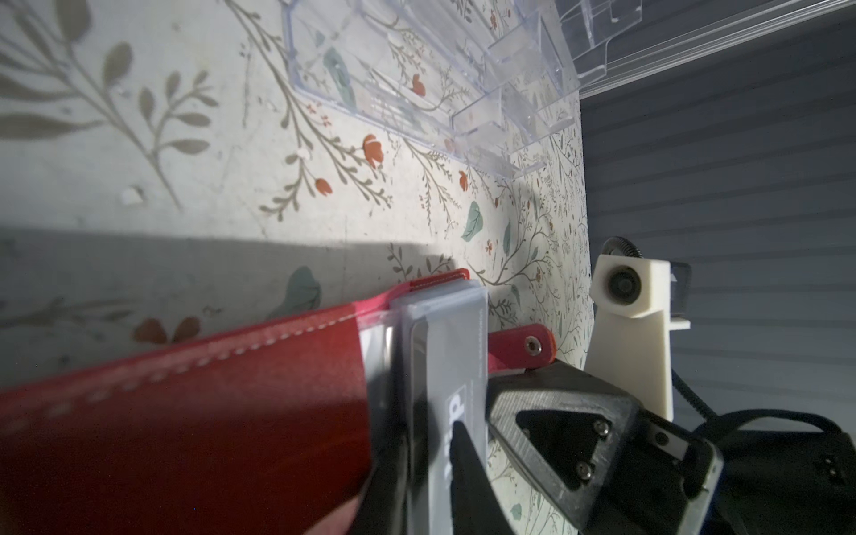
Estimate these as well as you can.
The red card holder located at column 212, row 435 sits 0.06 metres from the gripper's fingertips.
